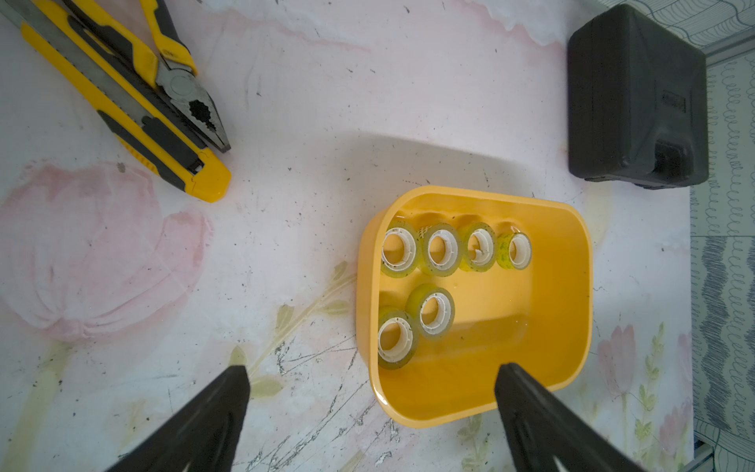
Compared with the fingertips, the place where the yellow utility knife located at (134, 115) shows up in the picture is higher.
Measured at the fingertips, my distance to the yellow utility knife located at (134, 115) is 0.20 m.
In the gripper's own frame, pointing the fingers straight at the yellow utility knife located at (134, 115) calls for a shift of 0.15 m to the left and 0.07 m up.
